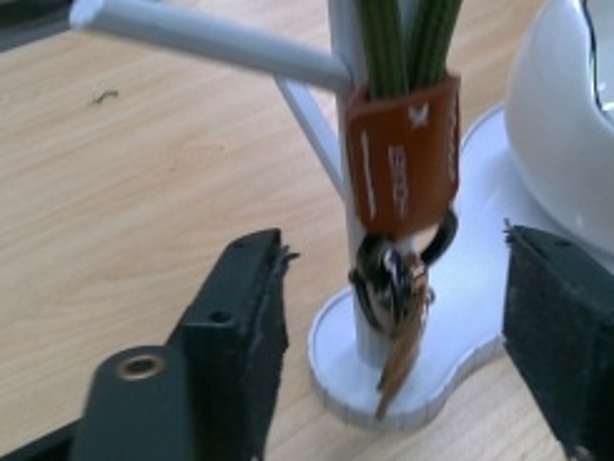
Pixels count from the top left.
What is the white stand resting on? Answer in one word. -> Table
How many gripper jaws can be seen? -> Two jaws
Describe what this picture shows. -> A robot gripper is open around a white stand with angled pegs, where an orange-brown leather tag with green straps and metal clasps hangs above a light wooden surface.
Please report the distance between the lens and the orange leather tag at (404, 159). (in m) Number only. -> 0.112
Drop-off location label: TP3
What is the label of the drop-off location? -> The drop-off location is labelled TP3.
